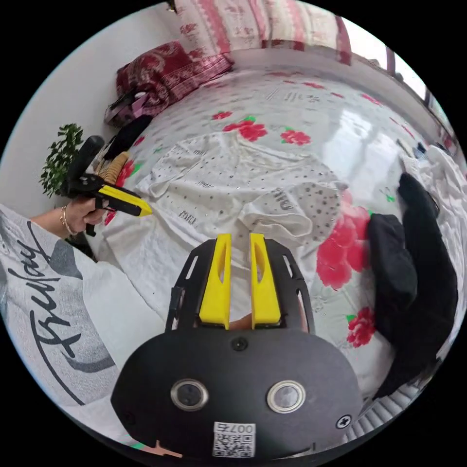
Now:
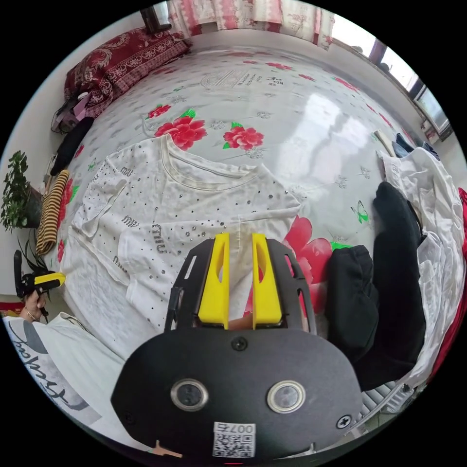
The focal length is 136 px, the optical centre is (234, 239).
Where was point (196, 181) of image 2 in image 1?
[265, 161]
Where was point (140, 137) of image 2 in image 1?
[209, 131]
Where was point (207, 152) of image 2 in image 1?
[270, 145]
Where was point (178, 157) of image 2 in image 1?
[247, 145]
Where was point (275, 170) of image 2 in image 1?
[322, 158]
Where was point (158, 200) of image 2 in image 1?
[232, 171]
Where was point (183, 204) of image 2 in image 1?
[255, 174]
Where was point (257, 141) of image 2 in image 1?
[306, 140]
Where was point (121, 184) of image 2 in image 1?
[195, 160]
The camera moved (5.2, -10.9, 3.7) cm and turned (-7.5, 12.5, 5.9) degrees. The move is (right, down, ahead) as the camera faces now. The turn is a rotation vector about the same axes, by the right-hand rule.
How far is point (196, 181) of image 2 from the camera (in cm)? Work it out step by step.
Same point in image 1: (265, 161)
Lens distortion: too large to triangulate
Depth ≈ 20.6 cm
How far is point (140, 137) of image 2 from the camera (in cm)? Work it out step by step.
Same point in image 1: (209, 131)
Lens distortion: too large to triangulate
Depth ≈ 23.5 cm
